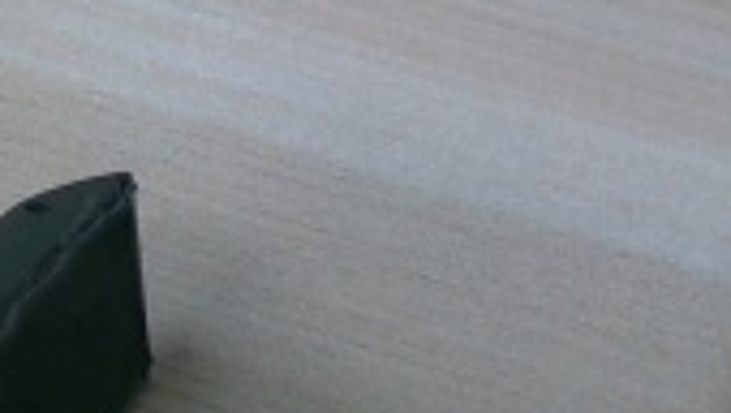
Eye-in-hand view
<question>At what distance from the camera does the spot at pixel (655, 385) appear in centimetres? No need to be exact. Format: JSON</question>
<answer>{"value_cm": 10}</answer>
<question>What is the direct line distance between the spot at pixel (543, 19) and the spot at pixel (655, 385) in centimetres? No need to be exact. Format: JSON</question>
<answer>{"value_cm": 5}</answer>
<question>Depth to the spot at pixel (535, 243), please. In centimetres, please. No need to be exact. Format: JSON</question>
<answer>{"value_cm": 11}</answer>
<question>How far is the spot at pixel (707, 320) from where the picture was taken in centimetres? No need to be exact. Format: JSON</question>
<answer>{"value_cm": 10}</answer>
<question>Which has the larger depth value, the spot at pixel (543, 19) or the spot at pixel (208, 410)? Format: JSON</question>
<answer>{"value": "spot at pixel (543, 19)"}</answer>
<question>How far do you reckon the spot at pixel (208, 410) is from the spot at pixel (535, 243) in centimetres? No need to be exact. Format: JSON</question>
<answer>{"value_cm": 4}</answer>
